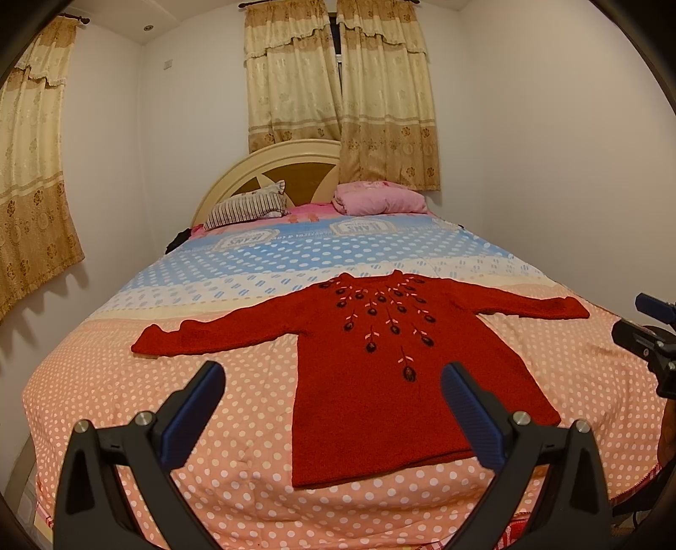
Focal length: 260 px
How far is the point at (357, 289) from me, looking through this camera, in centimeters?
59.9 centimeters.
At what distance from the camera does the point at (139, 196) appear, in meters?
1.687 meters.
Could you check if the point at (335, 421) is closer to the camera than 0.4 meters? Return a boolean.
True
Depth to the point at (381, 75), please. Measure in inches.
57.2 inches.
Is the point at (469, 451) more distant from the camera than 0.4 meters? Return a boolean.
False
